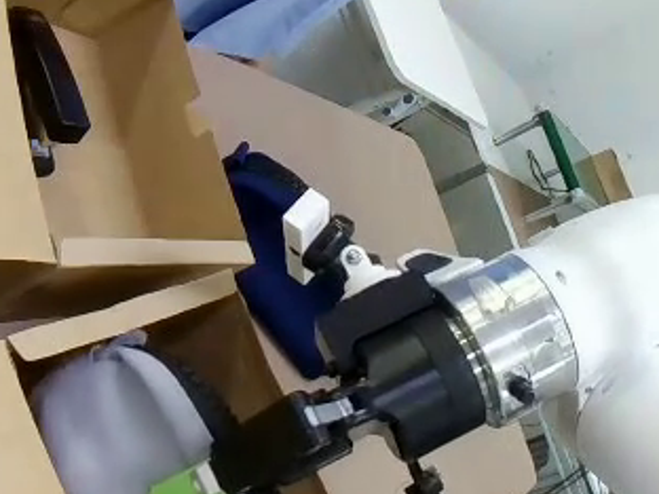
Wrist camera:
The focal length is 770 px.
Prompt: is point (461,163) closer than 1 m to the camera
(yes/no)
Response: no

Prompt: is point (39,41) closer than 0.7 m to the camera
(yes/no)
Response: yes

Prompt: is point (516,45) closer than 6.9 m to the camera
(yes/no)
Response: yes

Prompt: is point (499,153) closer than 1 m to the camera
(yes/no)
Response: no

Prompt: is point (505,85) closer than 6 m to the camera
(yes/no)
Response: yes

